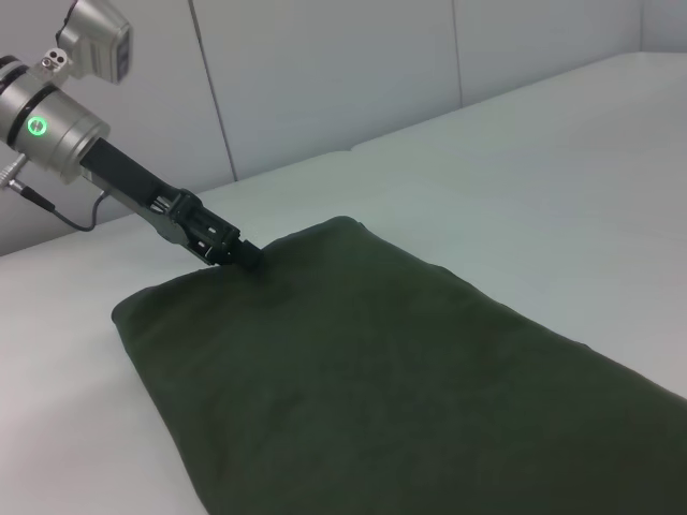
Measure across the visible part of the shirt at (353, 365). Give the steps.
Actual size ≈ 32.5 cm
Edges: (134, 365), (620, 365)
Size in the image = 620 − 134 = 486 px
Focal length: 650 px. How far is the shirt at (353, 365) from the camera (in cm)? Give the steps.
Depth = focal length × actual size ÷ size in the image = 650 × 32.5 ÷ 486 = 43.5 cm
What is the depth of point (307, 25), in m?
0.86
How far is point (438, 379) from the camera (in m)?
0.39
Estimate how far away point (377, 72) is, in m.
0.93
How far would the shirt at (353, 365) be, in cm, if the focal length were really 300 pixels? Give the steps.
Depth = focal length × actual size ÷ size in the image = 300 × 32.5 ÷ 486 = 20.1 cm
